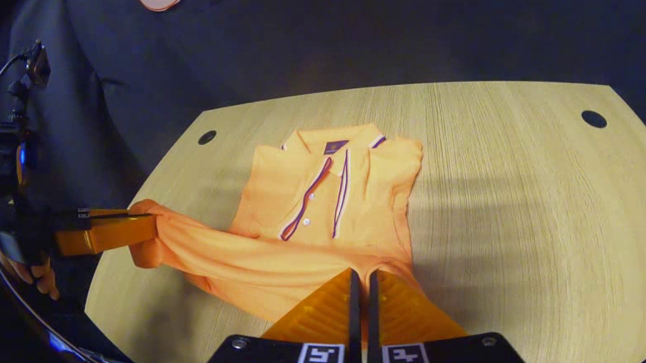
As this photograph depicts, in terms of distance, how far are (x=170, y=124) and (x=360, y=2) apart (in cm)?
68.6

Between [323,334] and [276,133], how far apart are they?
0.480 metres

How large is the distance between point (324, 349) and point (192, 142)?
669mm

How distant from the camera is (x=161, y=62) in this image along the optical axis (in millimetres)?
597

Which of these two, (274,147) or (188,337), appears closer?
(188,337)

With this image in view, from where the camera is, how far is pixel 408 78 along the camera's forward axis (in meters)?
0.499

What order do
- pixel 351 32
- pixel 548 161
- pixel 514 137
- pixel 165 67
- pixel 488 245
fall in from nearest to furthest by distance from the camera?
pixel 488 245
pixel 548 161
pixel 514 137
pixel 351 32
pixel 165 67

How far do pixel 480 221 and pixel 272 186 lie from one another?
0.295 metres

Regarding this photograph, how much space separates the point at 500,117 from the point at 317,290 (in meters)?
0.420

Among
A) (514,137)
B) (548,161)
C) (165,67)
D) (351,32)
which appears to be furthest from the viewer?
(165,67)

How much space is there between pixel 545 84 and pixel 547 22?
162 millimetres

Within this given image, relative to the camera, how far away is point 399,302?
4.17 inches

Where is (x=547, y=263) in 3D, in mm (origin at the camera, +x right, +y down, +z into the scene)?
(219, 102, 187)

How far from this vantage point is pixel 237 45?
51.5 centimetres

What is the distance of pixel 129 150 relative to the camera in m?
0.692

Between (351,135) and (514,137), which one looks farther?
(351,135)

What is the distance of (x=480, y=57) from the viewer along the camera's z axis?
39.3 centimetres

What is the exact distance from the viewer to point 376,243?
273mm

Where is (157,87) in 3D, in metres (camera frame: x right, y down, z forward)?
(-0.517, -0.305, 0.654)

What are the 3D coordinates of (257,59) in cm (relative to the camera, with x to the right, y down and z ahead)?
(-15.8, -31.0, 54.4)

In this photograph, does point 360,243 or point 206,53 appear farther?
point 206,53

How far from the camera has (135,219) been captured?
20.1 centimetres

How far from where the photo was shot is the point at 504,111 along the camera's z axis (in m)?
0.367
